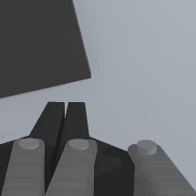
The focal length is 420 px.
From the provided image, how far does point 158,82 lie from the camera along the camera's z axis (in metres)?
0.220

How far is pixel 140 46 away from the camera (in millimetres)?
213

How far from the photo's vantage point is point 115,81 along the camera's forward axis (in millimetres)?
220

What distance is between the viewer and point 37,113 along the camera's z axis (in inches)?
8.94
